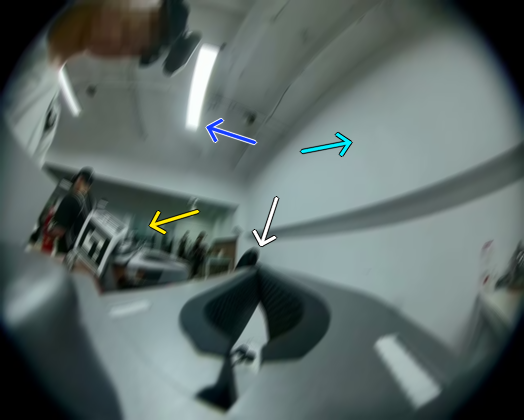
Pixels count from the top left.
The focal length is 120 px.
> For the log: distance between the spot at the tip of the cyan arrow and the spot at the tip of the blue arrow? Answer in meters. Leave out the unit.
2.4
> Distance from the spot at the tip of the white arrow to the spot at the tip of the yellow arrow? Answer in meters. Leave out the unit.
5.5
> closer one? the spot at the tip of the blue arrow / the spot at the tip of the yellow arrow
spot at the tip of the blue arrow
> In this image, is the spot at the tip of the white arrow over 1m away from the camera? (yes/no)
Yes.
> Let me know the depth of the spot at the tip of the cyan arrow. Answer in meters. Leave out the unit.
0.9
